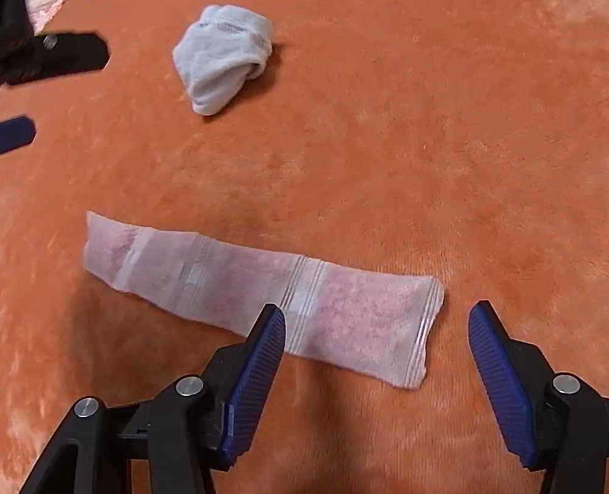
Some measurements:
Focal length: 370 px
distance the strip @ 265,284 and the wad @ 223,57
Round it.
around 5 in
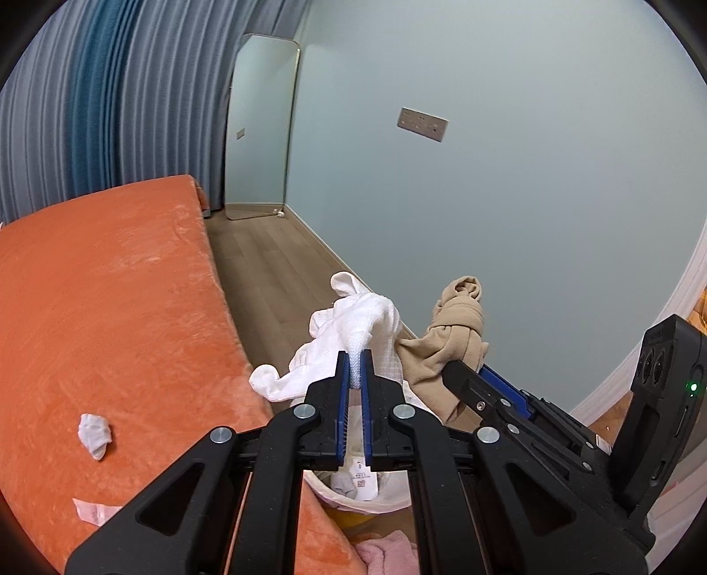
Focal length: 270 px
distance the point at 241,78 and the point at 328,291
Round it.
around 64 in
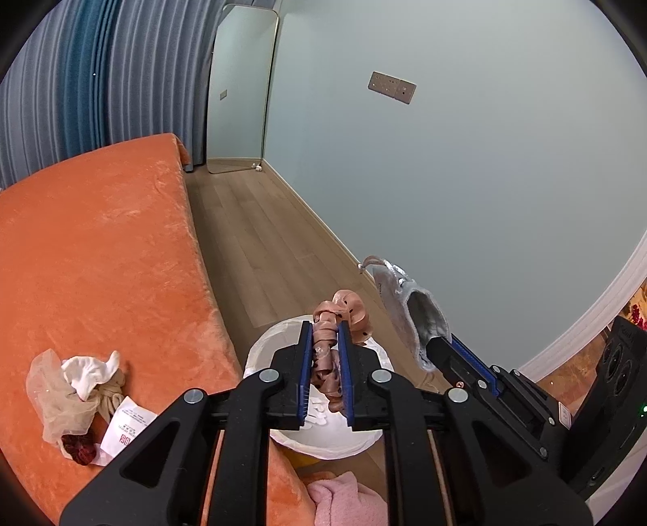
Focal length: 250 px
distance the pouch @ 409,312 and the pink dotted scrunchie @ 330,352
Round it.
around 3 in
